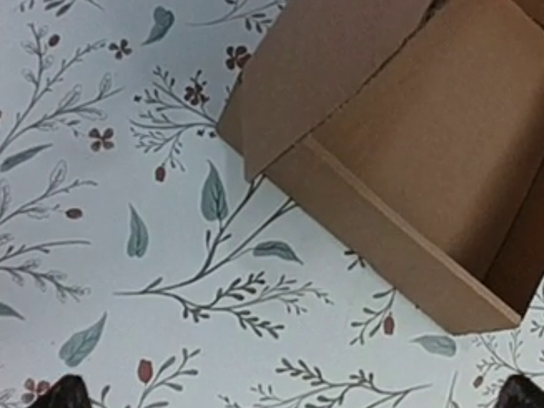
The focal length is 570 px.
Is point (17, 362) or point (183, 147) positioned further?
point (183, 147)

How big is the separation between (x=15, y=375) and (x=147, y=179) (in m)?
0.120

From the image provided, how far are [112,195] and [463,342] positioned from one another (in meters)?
0.214

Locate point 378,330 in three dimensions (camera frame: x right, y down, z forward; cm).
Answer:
(5.8, 7.0, 30.5)

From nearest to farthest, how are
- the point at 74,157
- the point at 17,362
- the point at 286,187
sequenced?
1. the point at 17,362
2. the point at 74,157
3. the point at 286,187

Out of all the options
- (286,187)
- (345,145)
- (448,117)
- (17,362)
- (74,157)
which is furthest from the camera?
(448,117)

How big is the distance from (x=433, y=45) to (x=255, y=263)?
0.195 m

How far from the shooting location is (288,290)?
0.297 meters

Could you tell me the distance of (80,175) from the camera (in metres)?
0.279

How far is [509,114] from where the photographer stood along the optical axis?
1.218 feet

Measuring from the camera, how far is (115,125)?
0.291 meters

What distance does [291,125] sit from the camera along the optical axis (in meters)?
0.224

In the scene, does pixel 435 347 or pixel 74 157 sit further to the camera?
pixel 435 347

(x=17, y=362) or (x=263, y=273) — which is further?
(x=263, y=273)

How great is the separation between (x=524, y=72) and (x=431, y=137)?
11.2 centimetres

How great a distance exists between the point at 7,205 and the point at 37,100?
59 mm

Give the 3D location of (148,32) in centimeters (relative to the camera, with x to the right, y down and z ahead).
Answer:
(-7.1, -9.7, 30.9)

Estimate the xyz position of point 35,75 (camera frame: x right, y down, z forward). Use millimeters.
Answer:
(-129, -66, 284)

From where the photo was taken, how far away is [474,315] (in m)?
0.279

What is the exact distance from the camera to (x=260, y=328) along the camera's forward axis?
0.287 metres

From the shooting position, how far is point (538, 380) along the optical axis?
32.5cm

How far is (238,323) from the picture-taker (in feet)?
0.933
